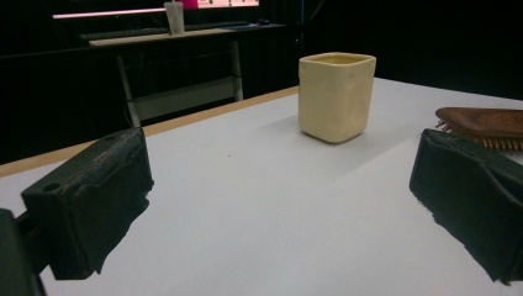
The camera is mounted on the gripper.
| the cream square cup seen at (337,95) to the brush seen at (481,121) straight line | 20.3 cm |
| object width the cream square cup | 9.8 cm |
